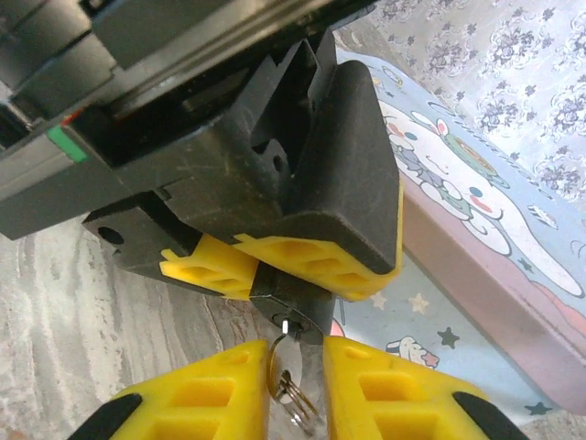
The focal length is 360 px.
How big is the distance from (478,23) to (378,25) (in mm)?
142

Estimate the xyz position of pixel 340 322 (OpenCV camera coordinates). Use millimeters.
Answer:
(18, 42, 145)

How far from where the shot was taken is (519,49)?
43.5 cm

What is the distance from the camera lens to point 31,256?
0.128 metres

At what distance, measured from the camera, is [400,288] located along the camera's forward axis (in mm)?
127

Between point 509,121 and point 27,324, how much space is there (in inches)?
20.71

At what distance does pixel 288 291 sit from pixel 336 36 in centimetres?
41.2

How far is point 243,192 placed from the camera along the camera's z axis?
0.054m

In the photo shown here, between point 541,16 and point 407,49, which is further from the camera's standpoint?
point 407,49

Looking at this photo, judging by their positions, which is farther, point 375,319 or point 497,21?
point 497,21

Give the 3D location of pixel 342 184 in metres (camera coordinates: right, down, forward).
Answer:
(0.008, -0.006, 0.061)

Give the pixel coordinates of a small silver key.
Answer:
(289, 348)

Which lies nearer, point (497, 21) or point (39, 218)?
point (39, 218)

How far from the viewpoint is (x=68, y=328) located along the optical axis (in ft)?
0.401

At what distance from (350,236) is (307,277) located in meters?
0.024

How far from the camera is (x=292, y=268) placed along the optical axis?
0.079 m

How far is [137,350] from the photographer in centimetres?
13.0

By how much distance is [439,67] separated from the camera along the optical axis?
1.629ft

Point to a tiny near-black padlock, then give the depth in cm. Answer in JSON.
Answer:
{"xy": [286, 298], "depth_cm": 8.5}
